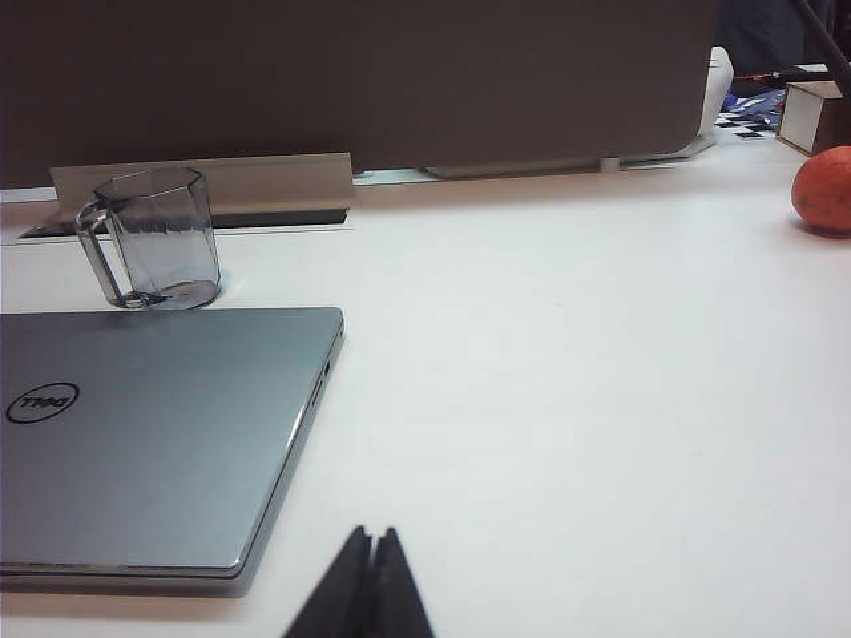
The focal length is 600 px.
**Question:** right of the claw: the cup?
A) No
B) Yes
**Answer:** A) No

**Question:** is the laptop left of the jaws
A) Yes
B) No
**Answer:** A) Yes

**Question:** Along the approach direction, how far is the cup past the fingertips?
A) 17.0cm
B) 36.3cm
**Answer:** B) 36.3cm

